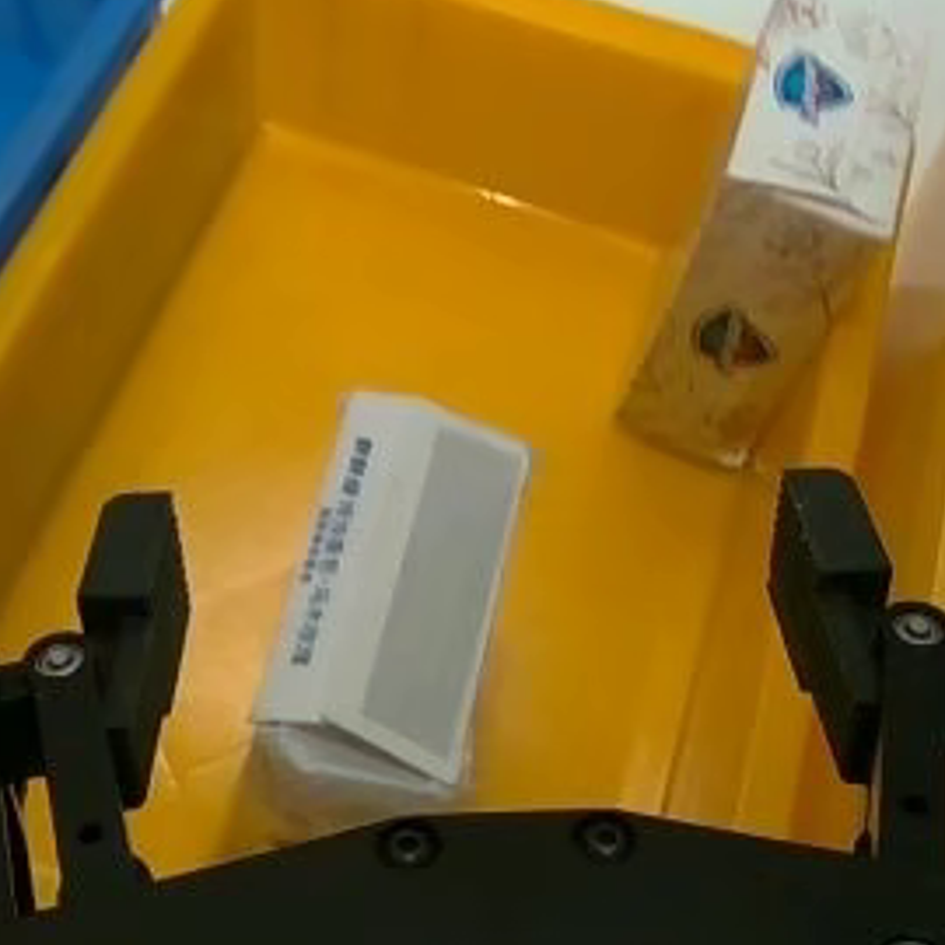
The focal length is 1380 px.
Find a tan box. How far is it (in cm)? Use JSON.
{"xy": [743, 295], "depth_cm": 29.0}
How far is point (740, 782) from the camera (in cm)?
24.6
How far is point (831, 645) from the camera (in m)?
0.163
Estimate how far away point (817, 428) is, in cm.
28.0
